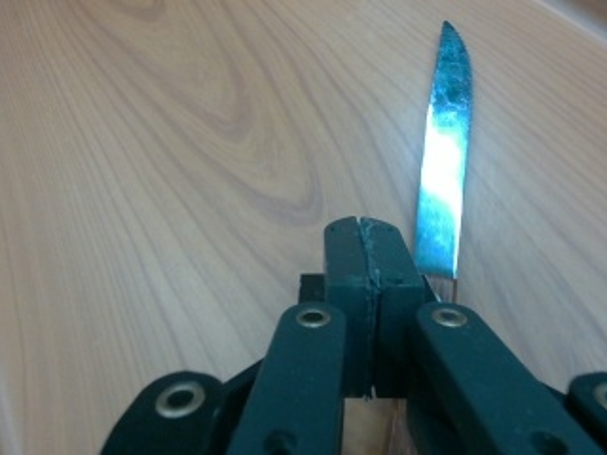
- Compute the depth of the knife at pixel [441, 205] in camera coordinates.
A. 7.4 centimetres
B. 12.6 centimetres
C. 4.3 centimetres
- B
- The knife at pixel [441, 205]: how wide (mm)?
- 14 millimetres
